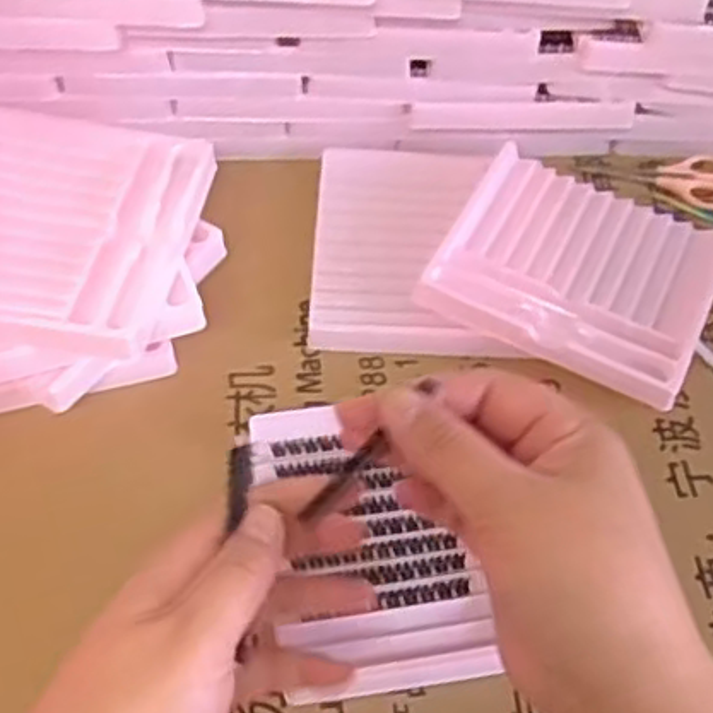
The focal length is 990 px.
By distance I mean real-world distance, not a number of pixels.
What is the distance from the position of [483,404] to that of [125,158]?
27.5 centimetres

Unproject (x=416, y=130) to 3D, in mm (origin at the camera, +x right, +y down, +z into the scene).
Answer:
(36, -133, 607)

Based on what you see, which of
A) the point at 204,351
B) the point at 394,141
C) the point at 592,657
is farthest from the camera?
the point at 394,141

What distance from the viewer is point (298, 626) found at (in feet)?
1.36

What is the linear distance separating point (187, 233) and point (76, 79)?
0.13 meters

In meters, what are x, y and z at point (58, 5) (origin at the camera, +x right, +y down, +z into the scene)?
(-0.150, -0.176, 0.528)

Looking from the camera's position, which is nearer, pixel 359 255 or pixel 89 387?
pixel 89 387

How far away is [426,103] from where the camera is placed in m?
0.60

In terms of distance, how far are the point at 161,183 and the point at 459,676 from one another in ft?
0.95

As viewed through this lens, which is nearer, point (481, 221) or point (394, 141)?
point (481, 221)

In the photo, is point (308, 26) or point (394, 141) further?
point (394, 141)

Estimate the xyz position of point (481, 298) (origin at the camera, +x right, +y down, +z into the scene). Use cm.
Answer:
(6.5, -2.9, 51.7)

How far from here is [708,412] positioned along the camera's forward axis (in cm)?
50.2

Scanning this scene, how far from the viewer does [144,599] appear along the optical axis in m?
0.32

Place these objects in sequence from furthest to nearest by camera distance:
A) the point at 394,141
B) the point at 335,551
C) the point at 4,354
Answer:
the point at 394,141, the point at 4,354, the point at 335,551

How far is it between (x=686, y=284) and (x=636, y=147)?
12.9 centimetres

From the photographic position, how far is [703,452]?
48.7cm

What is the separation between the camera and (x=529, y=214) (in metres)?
0.57

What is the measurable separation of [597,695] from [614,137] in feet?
1.32

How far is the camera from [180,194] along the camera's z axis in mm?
523

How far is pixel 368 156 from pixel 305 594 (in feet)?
1.03

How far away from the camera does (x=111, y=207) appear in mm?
516

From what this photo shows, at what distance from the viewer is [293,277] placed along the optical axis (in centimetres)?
55.7
